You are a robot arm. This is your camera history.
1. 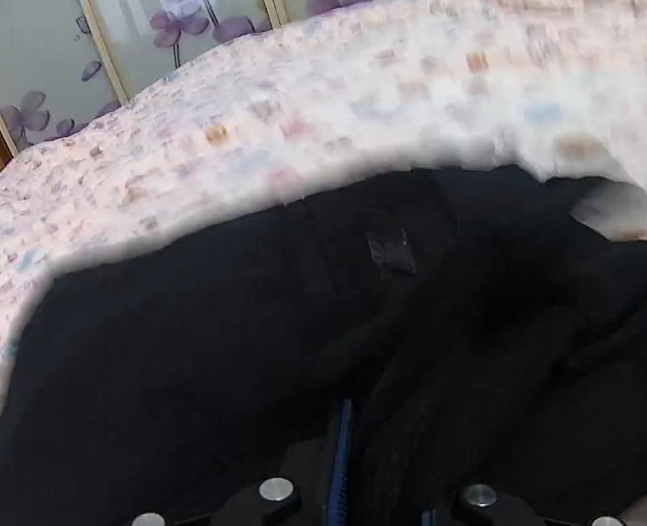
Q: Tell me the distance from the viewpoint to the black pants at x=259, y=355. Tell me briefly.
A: About 0.143 metres from the camera.
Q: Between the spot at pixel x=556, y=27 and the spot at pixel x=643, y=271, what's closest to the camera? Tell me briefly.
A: Closer: the spot at pixel x=643, y=271
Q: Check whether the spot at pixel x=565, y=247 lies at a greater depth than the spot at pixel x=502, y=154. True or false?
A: False
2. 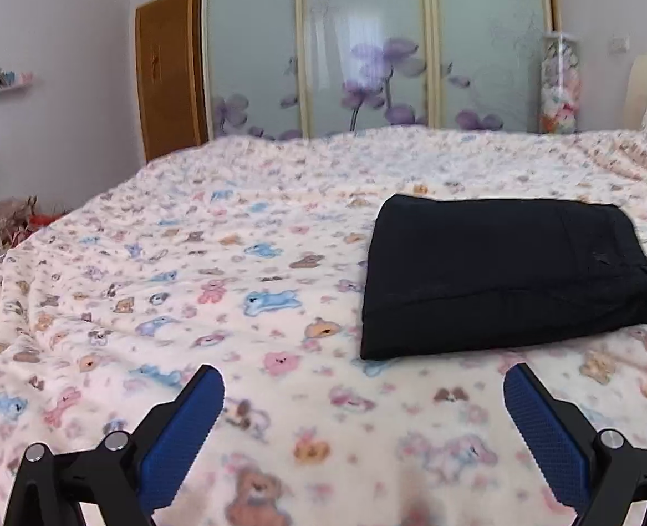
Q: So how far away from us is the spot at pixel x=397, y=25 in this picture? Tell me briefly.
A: 1.769 metres or so.
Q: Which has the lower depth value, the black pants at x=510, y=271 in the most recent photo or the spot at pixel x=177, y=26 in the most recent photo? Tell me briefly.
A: The black pants at x=510, y=271 in the most recent photo is closer to the camera.
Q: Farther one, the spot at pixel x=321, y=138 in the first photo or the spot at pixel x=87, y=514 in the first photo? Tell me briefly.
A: The spot at pixel x=321, y=138 in the first photo is more distant.
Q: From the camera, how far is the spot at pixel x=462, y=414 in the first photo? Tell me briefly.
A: Depth: 0.109 metres.
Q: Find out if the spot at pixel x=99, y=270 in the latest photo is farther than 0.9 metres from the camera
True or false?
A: False
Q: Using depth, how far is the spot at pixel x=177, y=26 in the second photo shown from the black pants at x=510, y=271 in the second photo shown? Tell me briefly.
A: Around 3.356 metres, point to point.
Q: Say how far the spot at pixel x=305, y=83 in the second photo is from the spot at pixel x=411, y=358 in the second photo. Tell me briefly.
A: Around 2.204 metres.
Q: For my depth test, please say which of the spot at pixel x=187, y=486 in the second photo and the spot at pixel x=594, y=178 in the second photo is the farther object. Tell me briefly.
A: The spot at pixel x=594, y=178 in the second photo, it's more distant.
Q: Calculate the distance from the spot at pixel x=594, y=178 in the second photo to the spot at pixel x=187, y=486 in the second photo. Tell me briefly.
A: Straight line: 0.955 metres.
